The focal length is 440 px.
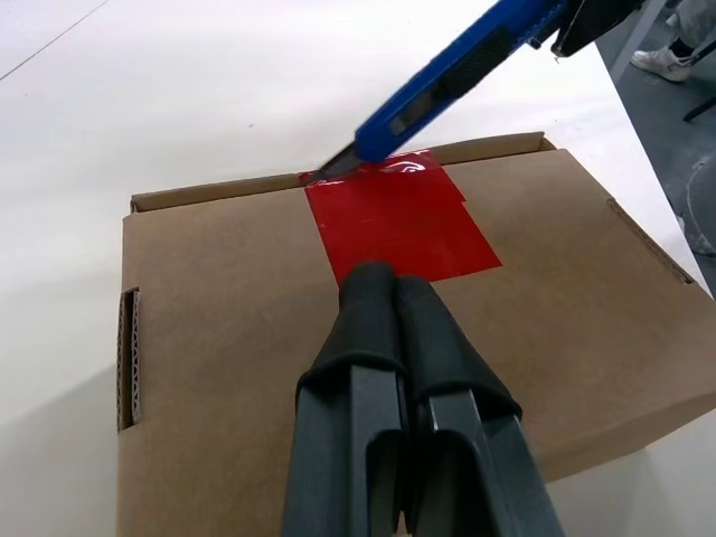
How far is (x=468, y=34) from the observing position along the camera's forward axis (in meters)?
0.138

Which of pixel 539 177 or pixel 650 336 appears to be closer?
pixel 650 336

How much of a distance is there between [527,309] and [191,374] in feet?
0.288

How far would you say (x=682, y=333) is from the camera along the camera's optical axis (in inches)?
4.60

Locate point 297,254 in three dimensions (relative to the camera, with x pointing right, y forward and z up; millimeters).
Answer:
(-17, 126, 5)

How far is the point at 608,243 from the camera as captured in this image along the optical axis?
0.448 ft

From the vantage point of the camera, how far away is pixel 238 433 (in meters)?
0.094

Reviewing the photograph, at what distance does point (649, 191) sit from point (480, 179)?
142 millimetres

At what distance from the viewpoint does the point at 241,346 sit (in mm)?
107

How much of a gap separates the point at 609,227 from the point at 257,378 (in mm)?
119

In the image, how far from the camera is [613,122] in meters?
0.275

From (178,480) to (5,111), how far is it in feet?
0.858

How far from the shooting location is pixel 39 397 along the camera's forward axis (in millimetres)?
141

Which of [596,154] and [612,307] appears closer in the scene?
[612,307]

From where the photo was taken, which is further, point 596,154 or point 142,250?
point 596,154

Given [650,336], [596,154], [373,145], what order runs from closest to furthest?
1. [650,336]
2. [373,145]
3. [596,154]

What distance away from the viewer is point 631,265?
0.131 metres

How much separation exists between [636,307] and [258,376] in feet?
0.340

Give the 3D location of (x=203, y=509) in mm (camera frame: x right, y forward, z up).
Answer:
(-30, 85, -47)

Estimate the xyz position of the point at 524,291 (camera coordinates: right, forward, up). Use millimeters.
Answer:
(47, 123, -6)

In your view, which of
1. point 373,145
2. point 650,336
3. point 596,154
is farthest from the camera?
point 596,154

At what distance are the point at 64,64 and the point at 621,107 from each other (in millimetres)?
366

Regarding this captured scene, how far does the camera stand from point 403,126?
0.502 ft
